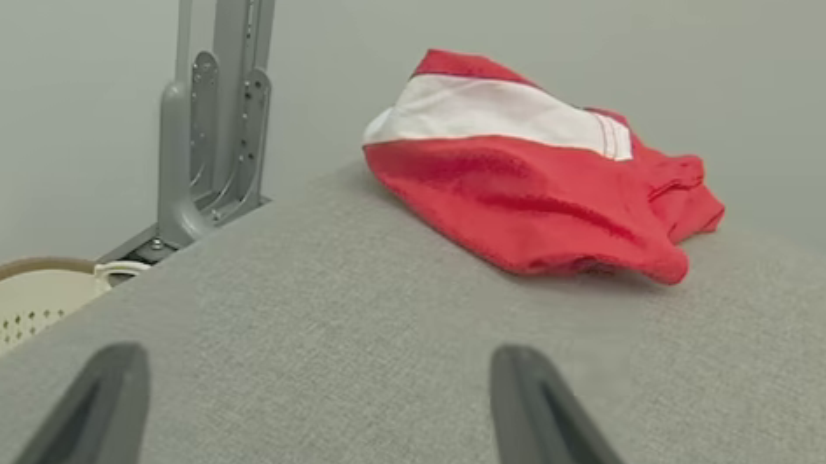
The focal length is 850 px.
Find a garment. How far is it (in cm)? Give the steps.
Pixel: (524, 172)
Endpoints: (390, 107), (685, 254)
Apparent size = sqrt((685 - 390)^2 + (254 - 107)^2) = 330 px
Physical size: about 17.2 cm
Distance from the camera = focal length * physical size / apparent size = 850 * 17.2 / 330 = 44.3 cm
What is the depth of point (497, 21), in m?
0.850
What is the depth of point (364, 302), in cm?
38.8
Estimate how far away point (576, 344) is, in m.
0.371
